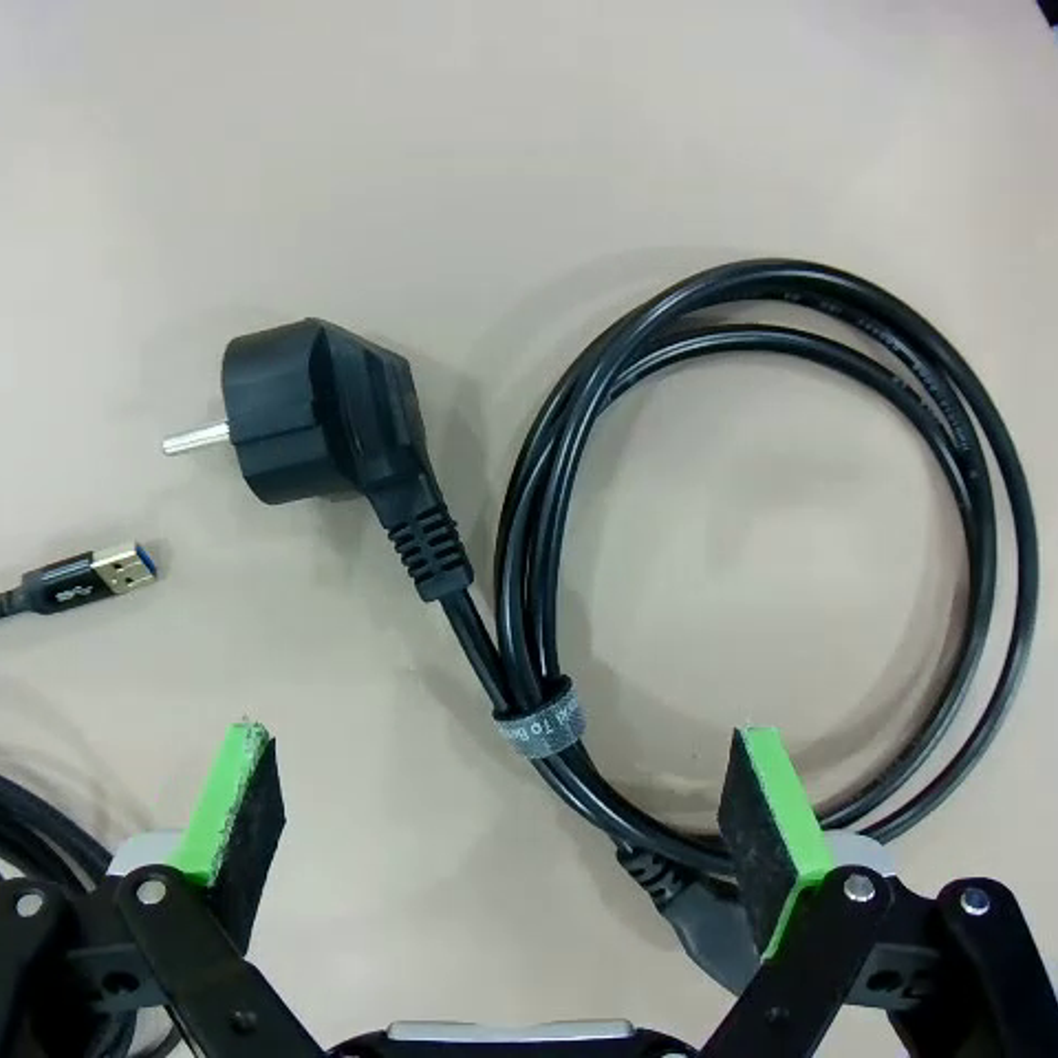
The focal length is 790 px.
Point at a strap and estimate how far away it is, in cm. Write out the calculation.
Position in the image: (538, 721)
Edges: (510, 742), (582, 714)
Apparent size = √((582 - 510)² + (742 - 714)²) = 77 px
Actual size ≈ 1.7 cm
Distance = focal length · actual size / apparent size = 790 · 1.7 / 77 = 17.4 cm
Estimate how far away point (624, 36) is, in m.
0.168
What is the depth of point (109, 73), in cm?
16.5
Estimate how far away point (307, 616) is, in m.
0.187
